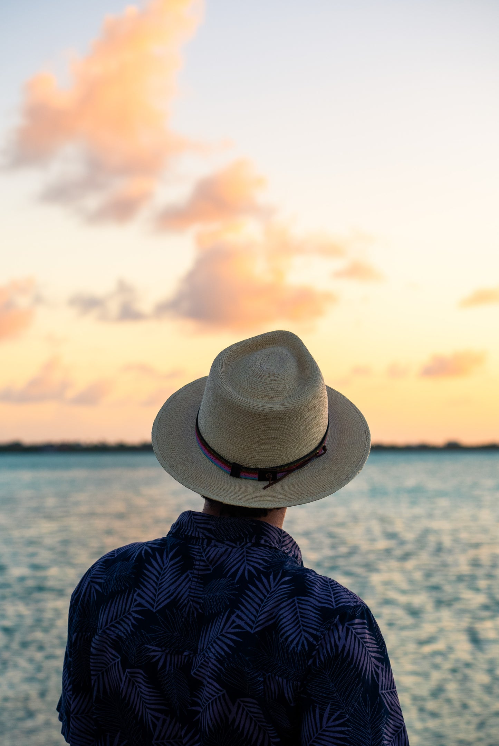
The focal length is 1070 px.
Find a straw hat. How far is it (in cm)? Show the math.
Pixel: (261, 428)
Edge pixels: (152, 427), (367, 429)
Apparent size = sqrt((367 - 152)**2 + (429 - 427)**2) = 215 px
Physical size ~ 29.9 cm
Distance from the camera = focal length * physical size / apparent size = 1070 * 29.9 / 215 = 148.8 cm
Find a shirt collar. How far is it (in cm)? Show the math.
Pixel: (233, 533)
Edge pixels: (175, 522), (297, 545)
Apparent size = sqrt((297 - 175)**2 + (545 - 522)**2) = 124 px
Physical size ~ 16.0 cm
Distance from the camera = focal length * physical size / apparent size = 1070 * 16.0 / 124 = 138.1 cm
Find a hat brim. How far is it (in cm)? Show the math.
Pixel: (251, 491)
Edge pixels: (152, 446), (364, 463)
Apparent size = sqrt((364 - 152)**2 + (463 - 446)**2) = 213 px
Physical size ~ 30.1 cm
Distance from the camera = focal length * physical size / apparent size = 1070 * 30.1 / 213 = 151.2 cm
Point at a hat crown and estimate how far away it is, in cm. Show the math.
Pixel: (264, 401)
Edge pixels: (240, 463), (291, 332)
Apparent size = sqrt((291 - 240)**2 + (463 - 332)**2) = 141 px
Physical size ~ 19.3 cm
Distance from the camera = focal length * physical size / apparent size = 1070 * 19.3 / 141 = 146.5 cm
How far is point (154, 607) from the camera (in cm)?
136.8
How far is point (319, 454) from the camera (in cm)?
149.9
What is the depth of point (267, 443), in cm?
145.3
